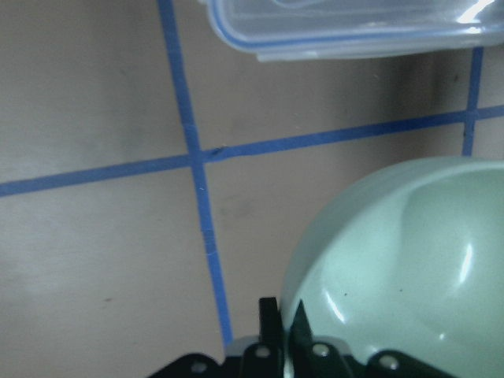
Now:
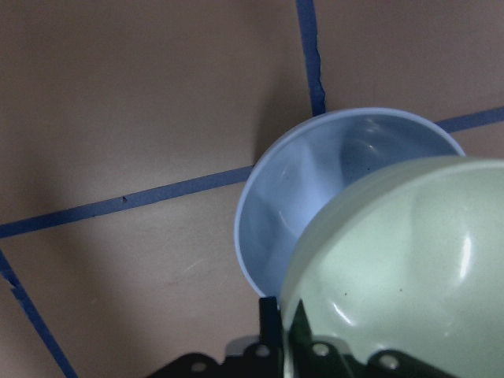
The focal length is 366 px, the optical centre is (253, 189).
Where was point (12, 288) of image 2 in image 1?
out of view
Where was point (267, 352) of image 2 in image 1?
on the gripper
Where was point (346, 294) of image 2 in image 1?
moved
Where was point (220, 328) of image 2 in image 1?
out of view
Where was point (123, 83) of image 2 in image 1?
out of view
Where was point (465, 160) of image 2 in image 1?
moved
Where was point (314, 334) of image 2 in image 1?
moved
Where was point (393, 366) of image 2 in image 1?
on the gripper
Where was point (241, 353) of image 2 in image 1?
on the gripper
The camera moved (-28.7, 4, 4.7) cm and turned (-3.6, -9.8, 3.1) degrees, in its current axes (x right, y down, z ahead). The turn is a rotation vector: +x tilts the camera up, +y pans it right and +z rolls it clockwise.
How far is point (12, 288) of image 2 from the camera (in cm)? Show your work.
Same point in image 1: out of view, so can't triangulate
Depth by eye ≈ 27.2 cm
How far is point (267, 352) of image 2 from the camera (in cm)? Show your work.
Same point in image 1: it moves with the camera, so can't triangulate
Depth by eye ≈ 11.2 cm
